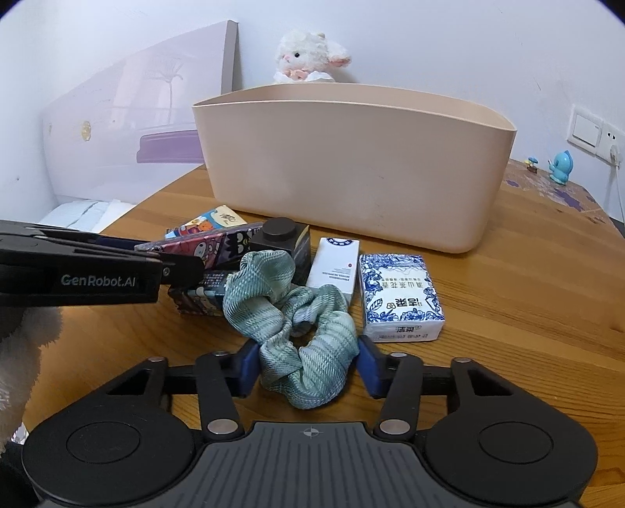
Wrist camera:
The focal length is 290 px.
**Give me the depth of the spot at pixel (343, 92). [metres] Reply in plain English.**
Looks like 0.338 m.

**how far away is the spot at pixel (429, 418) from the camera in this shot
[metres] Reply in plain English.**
Maybe 0.135 m.

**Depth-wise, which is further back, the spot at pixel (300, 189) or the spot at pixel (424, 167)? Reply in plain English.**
That's the spot at pixel (300, 189).

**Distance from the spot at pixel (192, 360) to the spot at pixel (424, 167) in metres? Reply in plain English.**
About 0.203 m, straight-line.

